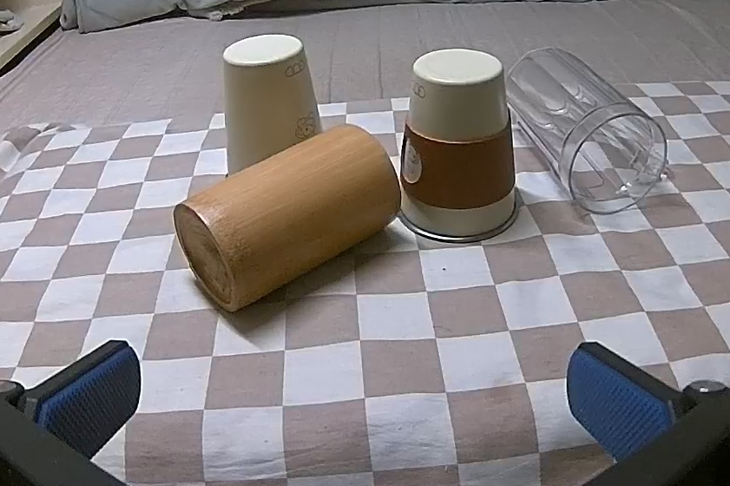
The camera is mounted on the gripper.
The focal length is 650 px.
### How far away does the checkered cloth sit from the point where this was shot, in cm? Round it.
31 centimeters.

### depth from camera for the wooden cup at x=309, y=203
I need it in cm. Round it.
36 centimeters.

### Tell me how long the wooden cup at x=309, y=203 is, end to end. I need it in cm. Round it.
13 centimeters.

